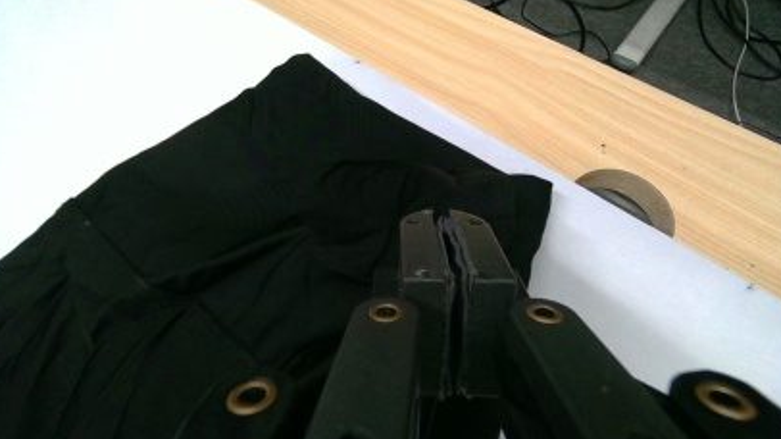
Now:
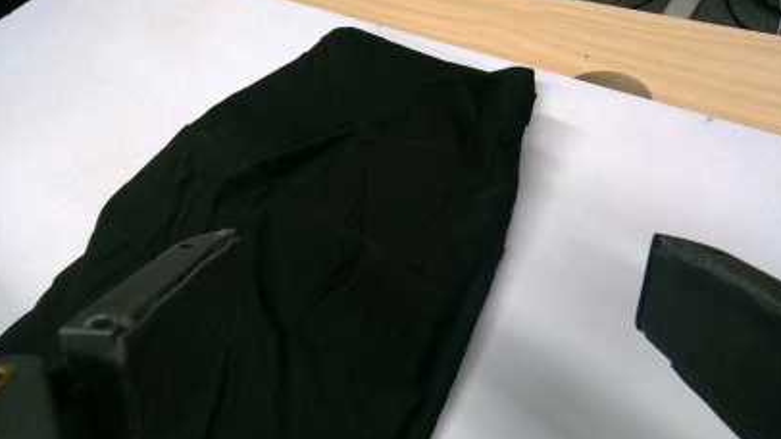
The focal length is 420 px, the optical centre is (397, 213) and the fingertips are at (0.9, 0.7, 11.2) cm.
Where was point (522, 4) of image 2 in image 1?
[532, 54]
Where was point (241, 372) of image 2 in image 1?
out of view
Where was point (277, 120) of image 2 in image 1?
[199, 205]
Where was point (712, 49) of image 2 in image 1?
[742, 163]
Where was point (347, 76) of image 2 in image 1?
[301, 139]
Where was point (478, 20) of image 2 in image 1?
[477, 64]
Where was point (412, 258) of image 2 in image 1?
out of view
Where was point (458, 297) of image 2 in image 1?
out of view
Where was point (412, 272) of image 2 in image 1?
out of view
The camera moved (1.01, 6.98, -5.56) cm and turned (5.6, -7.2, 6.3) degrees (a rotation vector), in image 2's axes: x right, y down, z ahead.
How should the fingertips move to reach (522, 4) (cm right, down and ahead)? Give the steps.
Same point in image 1: (532, 54)
Lens distortion: small
With the camera's turn undone = (532, 54) rotated by (-5.6, 7.2, -6.3) degrees = (570, 76)
Parallax in y = 76 - 4 = 72 px
Pixels from centre = 76 - 213 = -137 px
Depth = (focal length · move down - pixels from centre · move ahead) / parallax = (420 · 6.98 - (-137) · (-5.56)) / 72 = (2931.6 - 761.72) / 72 = 2169.88 / 72 = 30.1 cm
Right of the camera = (x - centre x) · depth / focal length = (522 - 397) · 30.1 / 420 = 9.0 cm
Down from the camera = (y - centre y) · depth / focal length = (4 - 213) · 30.1 / 420 = -15.0 cm
From the fingertips = (right, down, depth) - fingertips = (9.0, -15.0, 30.1) - (0.9, 0.7, 11.2) = (8.1, -15.7, 18.9) cm
Would closing now pinch that exact spot? no
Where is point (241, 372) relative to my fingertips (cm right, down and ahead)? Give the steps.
Same point in image 1: out of view, so can't triangulate
Depth by eye ≈ 16.4 cm
Right of the camera = (x - centre x) · depth / focal length = (241 - 397) · 16.4 / 420 = -6.1 cm
Down from the camera = (y - centre y) · depth / focal length = (372 - 213) · 16.4 / 420 = 6.2 cm
From the fingertips = (right, down, depth) - fingertips = (-6.1, 6.2, 16.4) - (0.9, 0.7, 11.2) = (-7.0, 5.5, 5.2) cm
Would closing now pinch that exact spot? no
